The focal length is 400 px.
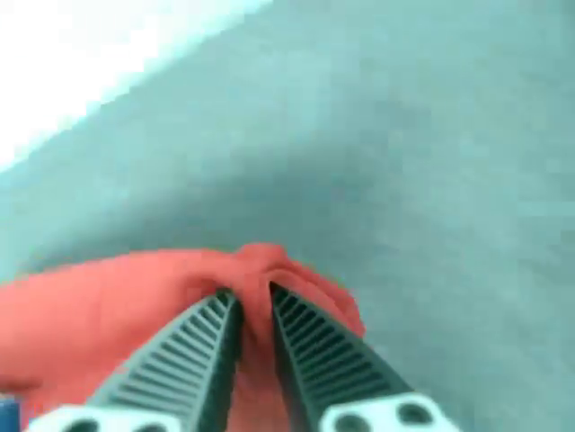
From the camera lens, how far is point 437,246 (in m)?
0.321

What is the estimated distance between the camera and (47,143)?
1.421 feet

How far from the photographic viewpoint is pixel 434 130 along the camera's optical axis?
13.72 inches

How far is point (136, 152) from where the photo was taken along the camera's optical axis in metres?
0.405

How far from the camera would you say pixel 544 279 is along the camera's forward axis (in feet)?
0.981

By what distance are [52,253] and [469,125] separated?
0.399 meters

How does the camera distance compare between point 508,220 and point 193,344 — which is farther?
point 508,220

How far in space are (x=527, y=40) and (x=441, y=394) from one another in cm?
30.5

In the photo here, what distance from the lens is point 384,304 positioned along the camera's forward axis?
0.317 m

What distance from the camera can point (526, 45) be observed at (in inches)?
13.89

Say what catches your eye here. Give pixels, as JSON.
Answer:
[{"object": "red shirt", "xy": [109, 315]}]

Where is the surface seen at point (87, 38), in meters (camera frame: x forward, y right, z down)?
(0.462, -0.225, -0.202)

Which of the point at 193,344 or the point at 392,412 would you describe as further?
the point at 193,344

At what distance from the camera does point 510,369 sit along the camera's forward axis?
0.289 meters

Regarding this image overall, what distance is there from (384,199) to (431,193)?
1.48 inches

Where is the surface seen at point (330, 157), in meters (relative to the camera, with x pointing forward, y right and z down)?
(0.361, 0.040, -0.053)

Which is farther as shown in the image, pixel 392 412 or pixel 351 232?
pixel 351 232

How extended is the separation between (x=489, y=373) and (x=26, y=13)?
594mm
